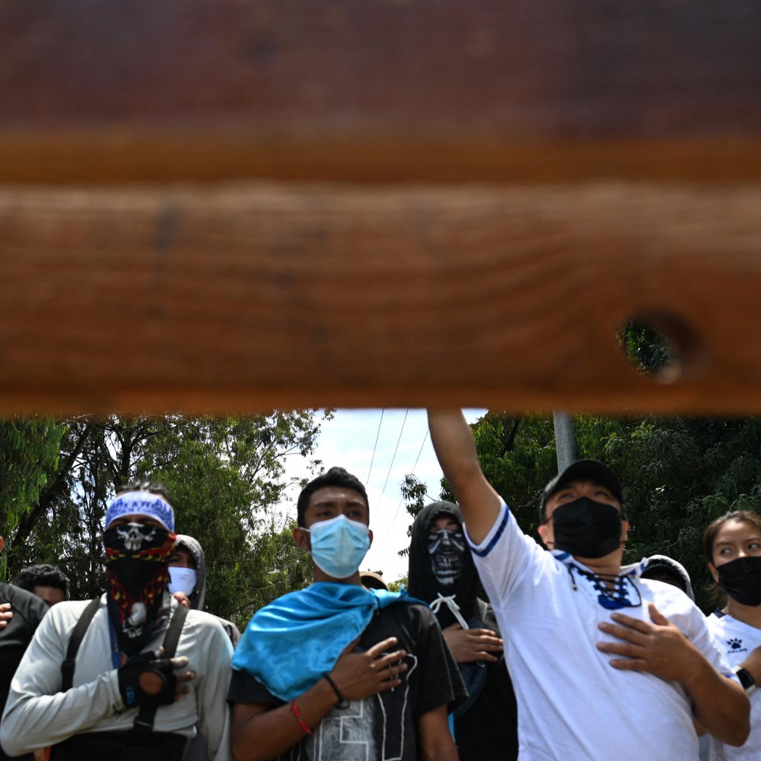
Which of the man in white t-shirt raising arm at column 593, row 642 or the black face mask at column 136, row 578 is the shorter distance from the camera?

The man in white t-shirt raising arm.

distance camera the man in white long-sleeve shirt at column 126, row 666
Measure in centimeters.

About 350.6 cm.

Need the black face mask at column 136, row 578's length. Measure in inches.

About 12.7 in.

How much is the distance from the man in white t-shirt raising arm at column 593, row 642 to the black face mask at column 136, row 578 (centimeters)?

About 112.7 cm.

